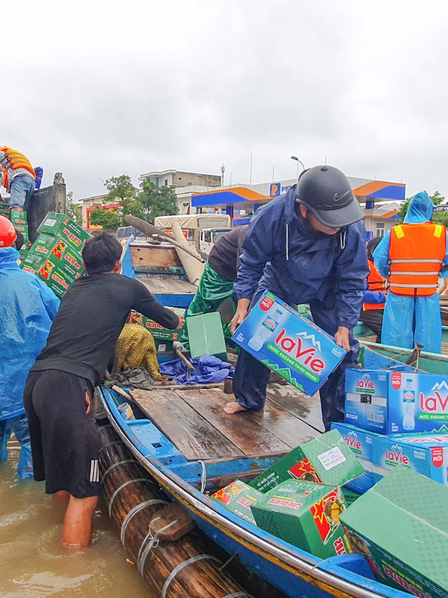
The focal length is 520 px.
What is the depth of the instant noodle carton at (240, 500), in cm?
235.0
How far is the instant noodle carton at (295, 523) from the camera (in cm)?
194.1
